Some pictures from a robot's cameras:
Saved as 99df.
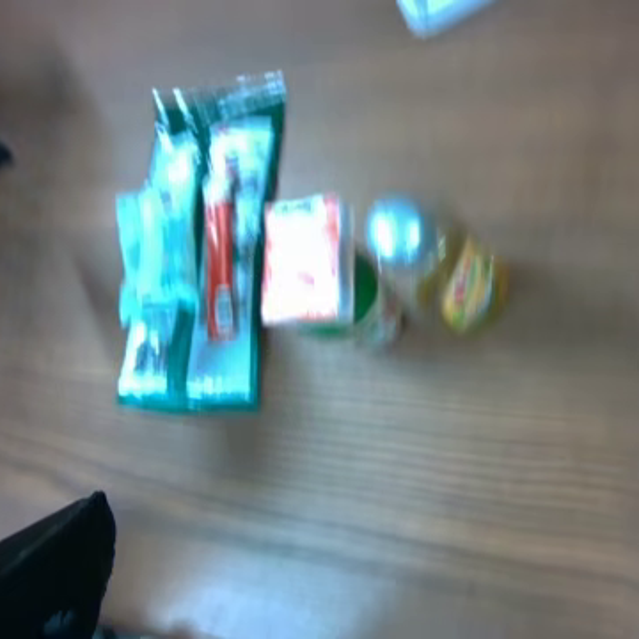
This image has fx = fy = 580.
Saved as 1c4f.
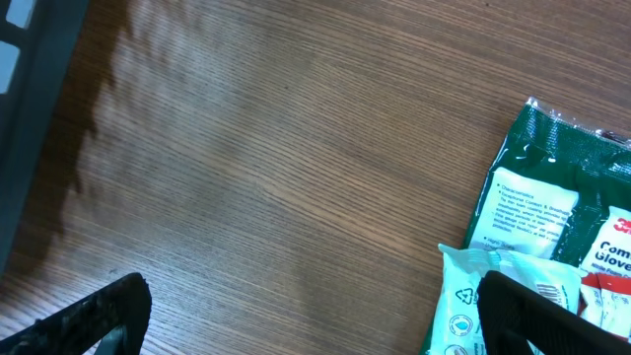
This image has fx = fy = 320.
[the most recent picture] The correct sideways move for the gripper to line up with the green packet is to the right.
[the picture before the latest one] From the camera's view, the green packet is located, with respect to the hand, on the left.
